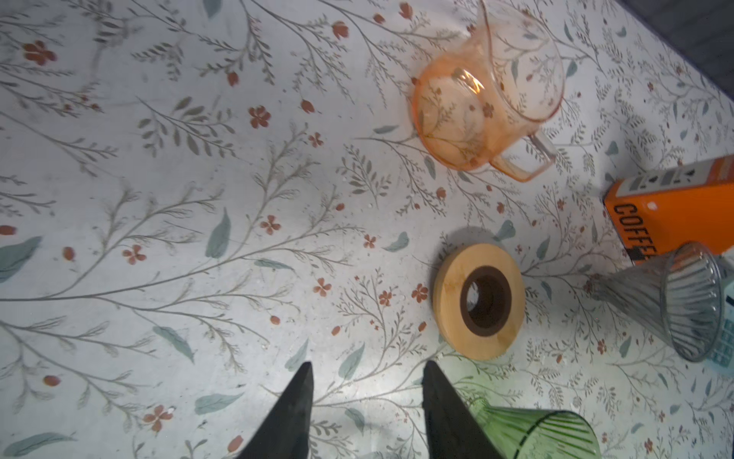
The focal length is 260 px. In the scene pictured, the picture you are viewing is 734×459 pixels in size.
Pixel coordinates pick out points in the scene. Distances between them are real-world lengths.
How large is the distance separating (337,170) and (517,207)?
0.209m

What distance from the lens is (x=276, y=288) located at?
0.202 metres

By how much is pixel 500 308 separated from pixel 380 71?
9.37 inches

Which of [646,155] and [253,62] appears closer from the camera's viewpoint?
[253,62]

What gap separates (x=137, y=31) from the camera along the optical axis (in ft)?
0.582

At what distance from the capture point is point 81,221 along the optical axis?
0.164m

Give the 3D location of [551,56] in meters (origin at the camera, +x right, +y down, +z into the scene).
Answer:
(0.140, -0.124, 0.196)

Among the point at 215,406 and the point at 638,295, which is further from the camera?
the point at 638,295

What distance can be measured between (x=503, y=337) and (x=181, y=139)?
1.013 feet

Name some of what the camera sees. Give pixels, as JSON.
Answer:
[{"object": "ribbed green dripper", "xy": [536, 435]}]

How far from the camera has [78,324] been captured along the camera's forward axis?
16.1 cm

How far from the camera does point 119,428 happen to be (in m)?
0.166

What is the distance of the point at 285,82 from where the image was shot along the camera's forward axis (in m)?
0.210

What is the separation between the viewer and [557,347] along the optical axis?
0.304 meters

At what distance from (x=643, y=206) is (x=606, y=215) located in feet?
0.126

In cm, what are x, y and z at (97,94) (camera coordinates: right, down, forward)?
(-17.7, -8.3, 16.9)

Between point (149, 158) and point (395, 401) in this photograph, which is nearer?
point (149, 158)

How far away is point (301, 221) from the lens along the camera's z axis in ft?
0.690
